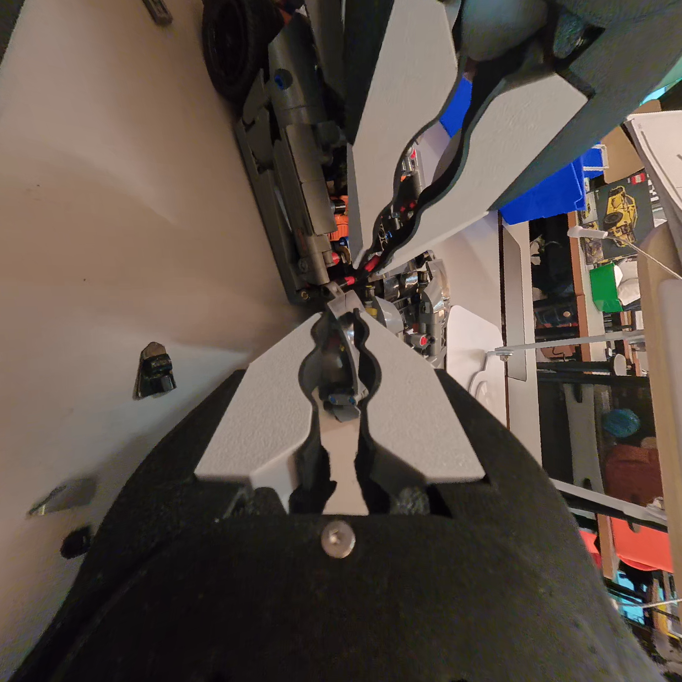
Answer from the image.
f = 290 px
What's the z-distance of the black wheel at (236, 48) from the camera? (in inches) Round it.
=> The camera is 5in from the black wheel at (236, 48).
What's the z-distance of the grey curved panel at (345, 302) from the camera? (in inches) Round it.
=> The camera is 6in from the grey curved panel at (345, 302).
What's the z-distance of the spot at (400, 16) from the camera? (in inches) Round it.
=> The camera is 3in from the spot at (400, 16).
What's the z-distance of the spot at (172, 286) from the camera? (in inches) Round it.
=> The camera is 5in from the spot at (172, 286).
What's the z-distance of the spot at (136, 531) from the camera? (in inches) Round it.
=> The camera is 2in from the spot at (136, 531).
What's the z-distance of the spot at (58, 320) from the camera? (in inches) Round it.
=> The camera is 4in from the spot at (58, 320).
